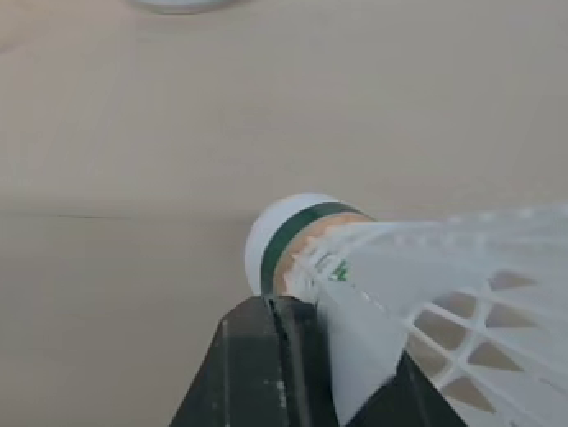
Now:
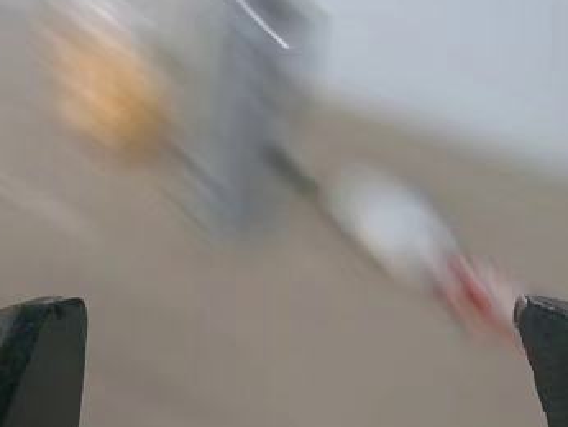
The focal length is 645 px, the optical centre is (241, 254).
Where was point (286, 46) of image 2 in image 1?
out of view
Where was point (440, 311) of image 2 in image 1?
out of view
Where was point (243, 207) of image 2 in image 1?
out of view
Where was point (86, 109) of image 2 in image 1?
out of view
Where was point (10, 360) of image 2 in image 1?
on the gripper
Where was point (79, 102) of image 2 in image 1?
out of view
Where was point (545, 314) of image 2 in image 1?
on the gripper
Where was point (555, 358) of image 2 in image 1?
on the gripper
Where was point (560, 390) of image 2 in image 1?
on the gripper
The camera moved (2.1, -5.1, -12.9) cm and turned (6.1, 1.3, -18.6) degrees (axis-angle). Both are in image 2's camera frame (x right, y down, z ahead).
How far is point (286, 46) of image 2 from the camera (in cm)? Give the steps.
Match in image 1: out of view, so can't triangulate
Depth by eye ≈ 33.1 cm
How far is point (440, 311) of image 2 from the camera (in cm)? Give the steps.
Match in image 1: out of view, so can't triangulate
Depth by eye ≈ 35.6 cm
